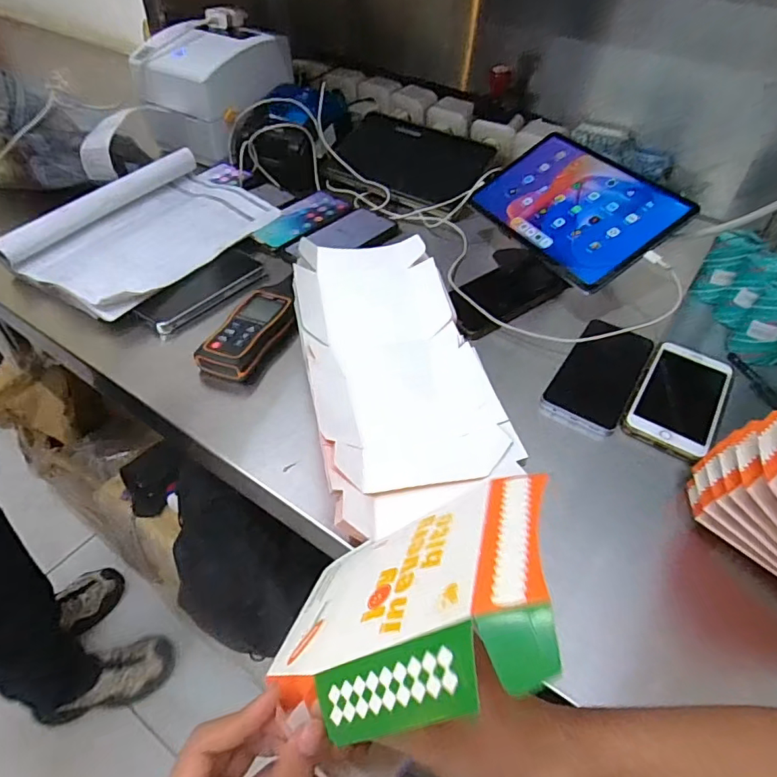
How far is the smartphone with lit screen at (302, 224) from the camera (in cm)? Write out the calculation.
Endpoints: (258, 243), (341, 198)
Physical size ≈ 13.9 cm
Size in pixels = √((341 − 258)² + (243 − 198)²) = 94 px
Focal length ≈ 500 px
Depth = focal length × physical size / size in pixels = 500 × 13.9 / 94 = 73.9 cm
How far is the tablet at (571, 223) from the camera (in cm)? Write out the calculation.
Endpoints: (471, 197), (699, 211)
Physical size ≈ 29.3 cm
Size in pixels = √((699 − 471)² + (211 − 197)²) = 228 px
Depth = focal length × physical size / size in pixels = 500 × 29.3 / 228 = 64.3 cm
